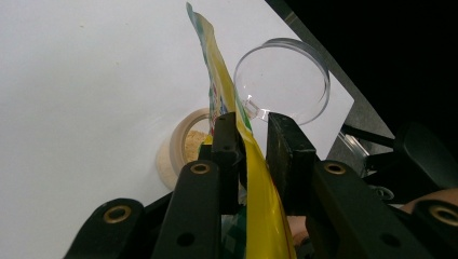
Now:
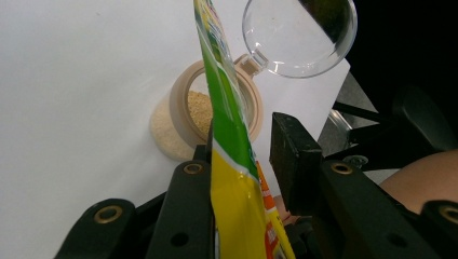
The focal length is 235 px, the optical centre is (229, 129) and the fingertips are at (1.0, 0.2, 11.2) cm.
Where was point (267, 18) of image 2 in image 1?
[256, 76]
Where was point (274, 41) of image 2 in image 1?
[264, 93]
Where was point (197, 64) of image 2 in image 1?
[199, 111]
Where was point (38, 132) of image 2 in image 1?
[58, 166]
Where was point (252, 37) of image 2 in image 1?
[244, 91]
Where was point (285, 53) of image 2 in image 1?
[275, 103]
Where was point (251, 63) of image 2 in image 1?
[245, 110]
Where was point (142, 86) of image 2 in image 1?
[150, 125]
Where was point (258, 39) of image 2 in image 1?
[250, 92]
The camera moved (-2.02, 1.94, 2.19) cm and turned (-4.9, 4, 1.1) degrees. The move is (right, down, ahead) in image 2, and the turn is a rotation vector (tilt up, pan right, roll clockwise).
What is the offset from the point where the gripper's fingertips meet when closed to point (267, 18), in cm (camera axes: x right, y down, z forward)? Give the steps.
In image 1: (256, 76)
Lens distortion: small
Corrected for the turn = (256, 76) rotated by (4.9, -4, -1.1) degrees = (239, 54)
Shift in y = 54 - 18 = 36 px
Pixels from centre = 54 - 129 = -75 px
Depth = (focal length · move down - pixels from centre · move ahead) / shift = (235 · 1.94 - (-75) · 2.19) / 36 = (455.9 - (-164.25)) / 36 = 620.15 / 36 = 17.2 cm
Right of the camera = (x - centre x) · depth / focal length = (267 - 229) · 17.2 / 235 = 2.8 cm
Down from the camera = (y - centre y) · depth / focal length = (18 - 129) · 17.2 / 235 = -8.1 cm
From the fingertips = (right, down, depth) - fingertips = (2.8, -8.1, 17.2) - (1.0, 0.2, 11.2) = (1.8, -8.3, 6.0) cm
Would the fingertips close on that exact spot? no
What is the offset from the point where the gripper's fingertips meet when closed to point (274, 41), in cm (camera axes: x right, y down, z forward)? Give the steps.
In image 1: (264, 93)
Lens distortion: small
Corrected for the turn = (264, 93) rotated by (4.9, -4, -1.1) degrees = (247, 72)
Shift in y = 72 - 41 = 31 px
Pixels from centre = 72 - 129 = -57 px
Depth = (focal length · move down - pixels from centre · move ahead) / shift = (235 · 1.94 - (-57) · 2.19) / 31 = (455.9 - (-124.83)) / 31 = 580.73 / 31 = 18.7 cm
Right of the camera ≈ 3.7 cm
Down from the camera ≈ -7.1 cm
From the fingertips = (right, down, depth) - fingertips = (3.7, -7.1, 18.7) - (1.0, 0.2, 11.2) = (2.7, -7.3, 7.5) cm
Would the fingertips close on that exact spot? no
